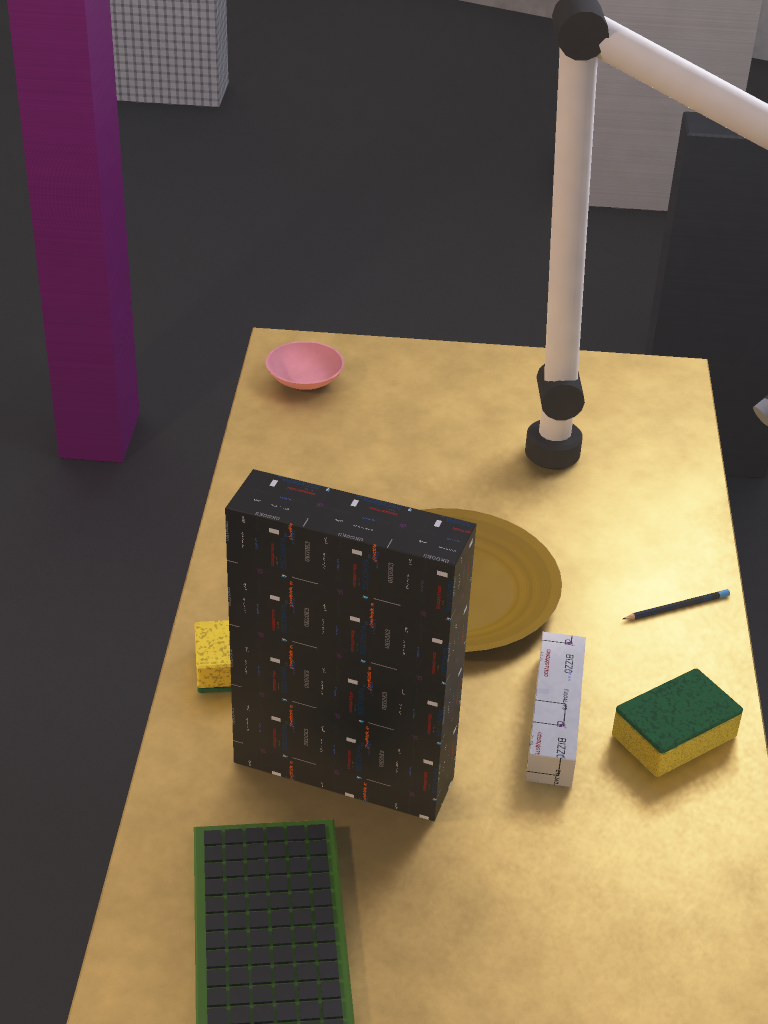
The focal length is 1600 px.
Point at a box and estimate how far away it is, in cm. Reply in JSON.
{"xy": [347, 640], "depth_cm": 140.6}
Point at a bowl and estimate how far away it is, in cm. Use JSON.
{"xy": [304, 364], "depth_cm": 211.3}
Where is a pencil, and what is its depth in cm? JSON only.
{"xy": [678, 604], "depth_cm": 175.5}
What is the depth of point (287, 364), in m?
2.108
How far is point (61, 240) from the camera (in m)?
2.876
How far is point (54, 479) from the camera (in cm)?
313.0
